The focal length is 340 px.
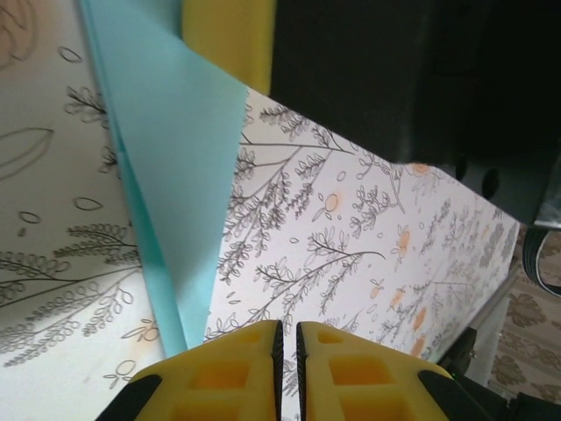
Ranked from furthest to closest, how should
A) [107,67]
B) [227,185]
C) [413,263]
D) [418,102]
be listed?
[413,263] > [227,185] > [107,67] > [418,102]

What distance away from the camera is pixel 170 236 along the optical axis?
0.366ft

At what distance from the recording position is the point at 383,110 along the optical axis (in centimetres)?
6.7

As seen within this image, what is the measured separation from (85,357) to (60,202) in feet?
0.161

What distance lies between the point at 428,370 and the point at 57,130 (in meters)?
0.098

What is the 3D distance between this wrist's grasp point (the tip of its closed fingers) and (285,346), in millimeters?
85

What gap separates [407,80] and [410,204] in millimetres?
178

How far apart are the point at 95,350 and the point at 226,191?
0.065 m

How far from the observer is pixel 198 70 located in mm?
103

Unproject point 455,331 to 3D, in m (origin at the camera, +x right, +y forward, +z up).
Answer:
(0.204, 0.401, -0.142)

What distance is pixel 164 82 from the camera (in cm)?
9.7

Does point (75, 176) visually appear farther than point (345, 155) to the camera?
No

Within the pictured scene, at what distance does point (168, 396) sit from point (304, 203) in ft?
0.350

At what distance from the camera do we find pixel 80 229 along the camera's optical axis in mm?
92

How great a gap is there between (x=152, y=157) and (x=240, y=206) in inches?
1.53

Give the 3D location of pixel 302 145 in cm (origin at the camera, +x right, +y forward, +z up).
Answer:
(0.8, 14.3, 2.7)

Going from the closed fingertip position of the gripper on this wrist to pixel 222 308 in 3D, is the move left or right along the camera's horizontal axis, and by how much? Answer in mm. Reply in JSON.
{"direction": "left", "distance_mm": 26}

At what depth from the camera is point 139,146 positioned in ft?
0.319

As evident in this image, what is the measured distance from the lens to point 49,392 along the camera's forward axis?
0.321 feet

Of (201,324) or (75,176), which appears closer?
(75,176)

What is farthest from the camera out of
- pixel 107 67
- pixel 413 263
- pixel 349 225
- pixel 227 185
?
pixel 413 263

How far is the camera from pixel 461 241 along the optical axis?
12.87 inches

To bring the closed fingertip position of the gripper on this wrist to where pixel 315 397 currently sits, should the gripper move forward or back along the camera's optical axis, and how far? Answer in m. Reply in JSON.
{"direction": "back", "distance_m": 0.038}

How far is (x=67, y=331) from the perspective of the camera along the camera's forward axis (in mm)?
97

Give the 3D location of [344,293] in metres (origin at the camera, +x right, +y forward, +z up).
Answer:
(0.036, 0.199, -0.048)

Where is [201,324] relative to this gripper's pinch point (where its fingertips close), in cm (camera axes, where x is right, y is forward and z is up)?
(-3.3, 3.7, -0.9)
